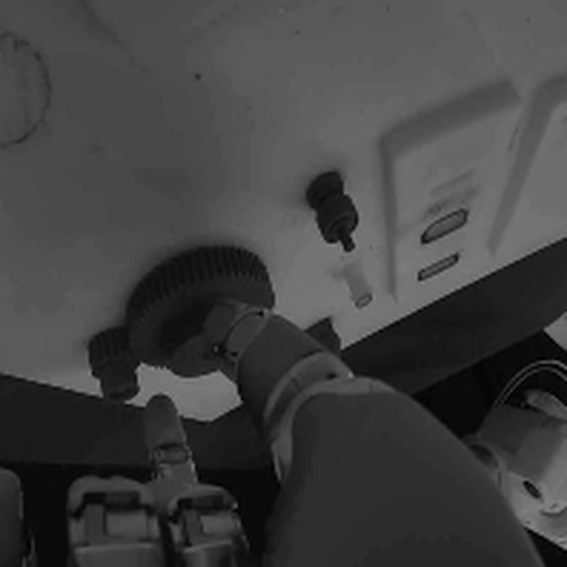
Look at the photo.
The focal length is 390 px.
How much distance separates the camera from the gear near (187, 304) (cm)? 14.0 centimeters
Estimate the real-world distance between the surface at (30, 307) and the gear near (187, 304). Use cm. 5.6 centimeters
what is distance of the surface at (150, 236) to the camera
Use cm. 12.3 centimeters
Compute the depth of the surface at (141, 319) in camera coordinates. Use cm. 13.7 centimeters
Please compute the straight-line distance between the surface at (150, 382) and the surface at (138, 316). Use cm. 7.5 centimeters
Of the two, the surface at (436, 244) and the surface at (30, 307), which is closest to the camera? The surface at (30, 307)
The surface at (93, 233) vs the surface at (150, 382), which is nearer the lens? The surface at (93, 233)
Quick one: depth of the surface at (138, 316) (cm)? 13.7 centimeters
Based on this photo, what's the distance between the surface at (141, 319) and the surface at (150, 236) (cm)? 2.8 centimeters
